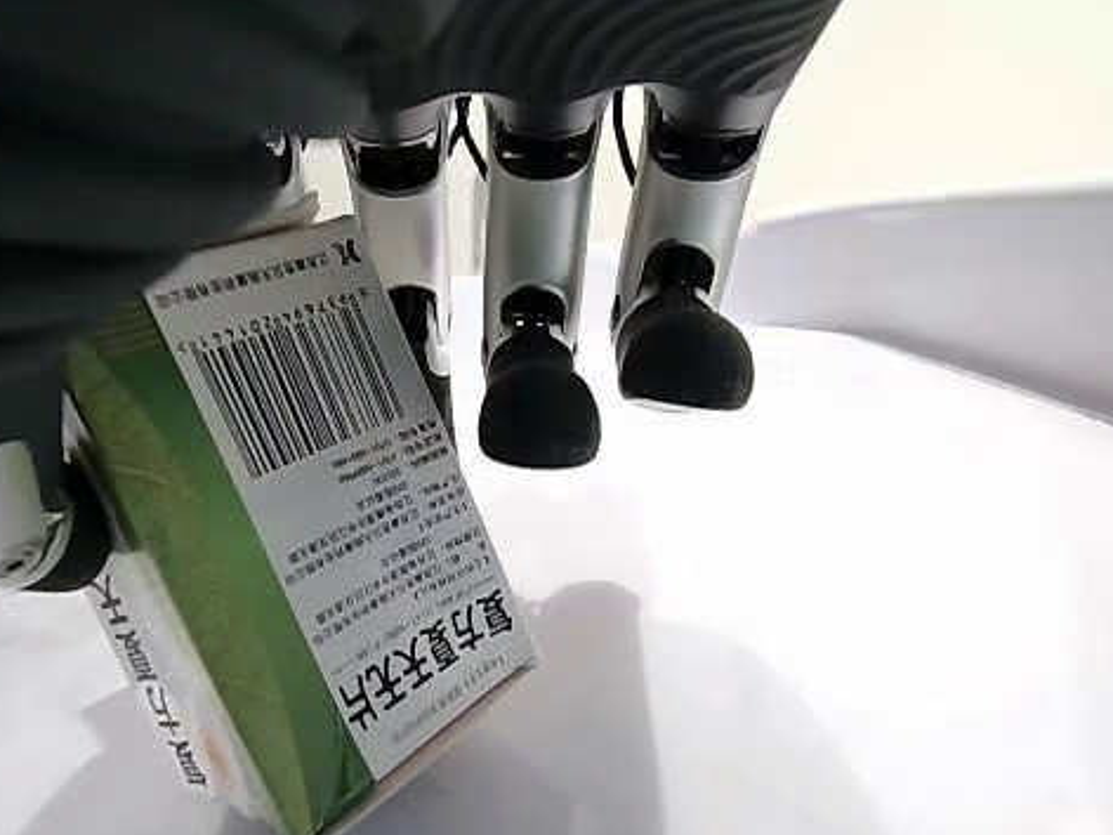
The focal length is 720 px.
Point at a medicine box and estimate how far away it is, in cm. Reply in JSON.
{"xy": [291, 524], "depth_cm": 8.1}
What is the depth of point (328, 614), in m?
0.082
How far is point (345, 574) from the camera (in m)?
0.084
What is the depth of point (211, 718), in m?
0.083
